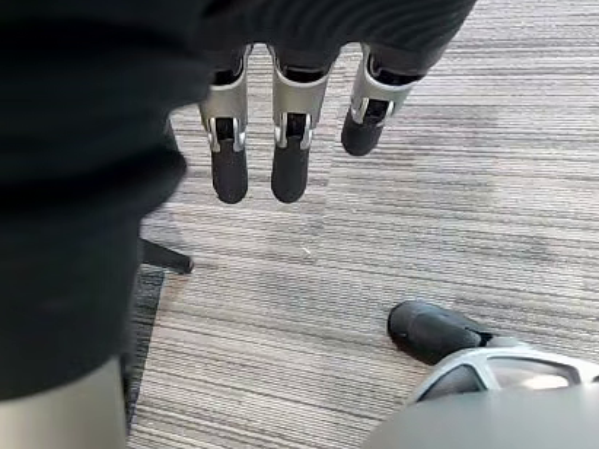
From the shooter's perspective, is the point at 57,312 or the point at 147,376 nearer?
the point at 57,312

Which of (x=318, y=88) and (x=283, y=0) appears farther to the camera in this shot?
(x=318, y=88)

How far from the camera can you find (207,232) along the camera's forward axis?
0.633 meters

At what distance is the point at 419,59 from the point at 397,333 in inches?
18.75

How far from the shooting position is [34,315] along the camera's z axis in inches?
1.95

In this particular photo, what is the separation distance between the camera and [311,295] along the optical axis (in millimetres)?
583

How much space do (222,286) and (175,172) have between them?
0.568m

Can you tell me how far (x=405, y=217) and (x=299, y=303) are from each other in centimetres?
17.7

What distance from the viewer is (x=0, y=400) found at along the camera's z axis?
5.1cm

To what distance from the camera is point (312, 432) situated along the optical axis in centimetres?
55.0

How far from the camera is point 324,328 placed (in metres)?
0.571

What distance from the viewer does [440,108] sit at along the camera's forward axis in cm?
59.1

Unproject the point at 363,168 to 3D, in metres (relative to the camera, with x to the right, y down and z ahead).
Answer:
(0.085, -0.077, 0.598)

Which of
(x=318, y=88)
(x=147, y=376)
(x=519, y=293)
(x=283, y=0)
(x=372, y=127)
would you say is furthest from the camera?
(x=147, y=376)

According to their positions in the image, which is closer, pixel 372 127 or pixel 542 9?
pixel 372 127

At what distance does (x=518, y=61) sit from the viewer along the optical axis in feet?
1.907

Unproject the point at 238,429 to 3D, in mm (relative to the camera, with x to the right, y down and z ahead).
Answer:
(-79, 261, 570)

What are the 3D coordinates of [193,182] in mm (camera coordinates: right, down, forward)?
(-162, -64, 655)

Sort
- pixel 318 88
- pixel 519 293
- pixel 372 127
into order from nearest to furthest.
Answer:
pixel 318 88, pixel 372 127, pixel 519 293

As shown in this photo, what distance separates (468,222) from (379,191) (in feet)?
0.371

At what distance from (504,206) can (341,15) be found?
53.5 cm

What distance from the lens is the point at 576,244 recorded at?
526mm

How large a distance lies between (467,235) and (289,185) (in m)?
0.425
